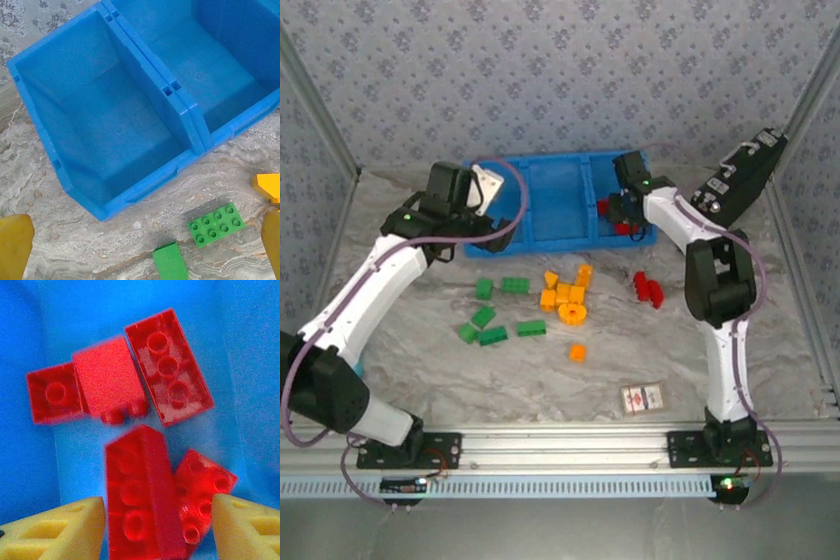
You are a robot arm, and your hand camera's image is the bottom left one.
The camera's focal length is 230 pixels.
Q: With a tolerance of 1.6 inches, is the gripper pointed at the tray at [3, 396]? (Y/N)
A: N
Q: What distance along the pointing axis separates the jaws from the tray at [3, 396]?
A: Roughly 1.7 inches.
